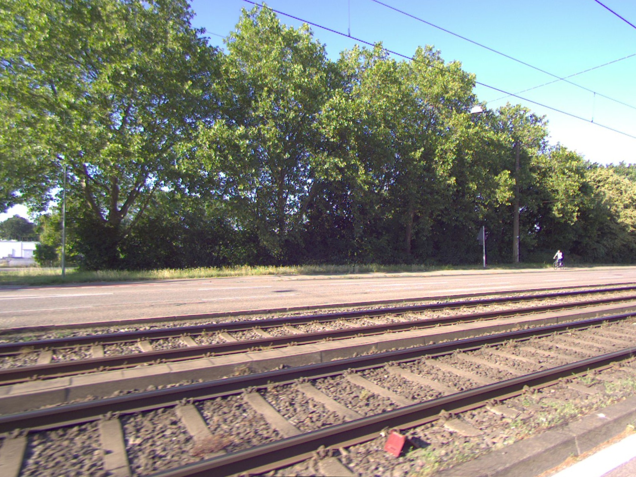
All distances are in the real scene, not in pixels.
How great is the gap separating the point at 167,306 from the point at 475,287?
1076 cm

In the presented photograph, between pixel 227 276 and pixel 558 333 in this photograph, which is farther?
pixel 227 276

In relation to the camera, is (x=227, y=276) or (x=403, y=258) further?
(x=403, y=258)

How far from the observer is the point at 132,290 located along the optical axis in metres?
13.3

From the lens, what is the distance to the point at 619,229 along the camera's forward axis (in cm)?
4581

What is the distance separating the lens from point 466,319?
8441mm

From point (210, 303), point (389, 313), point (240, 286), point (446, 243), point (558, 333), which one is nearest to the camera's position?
point (558, 333)

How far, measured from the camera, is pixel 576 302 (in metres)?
11.0

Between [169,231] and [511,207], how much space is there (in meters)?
31.2

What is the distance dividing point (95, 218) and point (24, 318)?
18.9m

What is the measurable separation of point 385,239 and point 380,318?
2569cm

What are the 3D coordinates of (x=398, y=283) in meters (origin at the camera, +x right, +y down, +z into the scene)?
(3.42, 1.84, 16.86)

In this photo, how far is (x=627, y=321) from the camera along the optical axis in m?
8.39

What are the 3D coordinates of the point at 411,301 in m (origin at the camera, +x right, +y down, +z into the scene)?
(2.51, 1.64, 10.60)

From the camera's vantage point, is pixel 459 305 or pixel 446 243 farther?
pixel 446 243

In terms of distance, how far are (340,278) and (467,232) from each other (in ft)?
69.7

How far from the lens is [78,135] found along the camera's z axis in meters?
17.5

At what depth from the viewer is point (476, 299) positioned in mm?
11076

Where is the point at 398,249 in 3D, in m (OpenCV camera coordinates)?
(7.03, 0.89, 34.43)

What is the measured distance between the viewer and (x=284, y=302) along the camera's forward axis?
10188 millimetres

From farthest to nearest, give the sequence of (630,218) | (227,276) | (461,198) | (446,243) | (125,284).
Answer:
(630,218) > (446,243) > (461,198) > (227,276) > (125,284)

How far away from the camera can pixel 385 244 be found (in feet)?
108

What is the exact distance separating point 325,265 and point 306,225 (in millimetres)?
7704
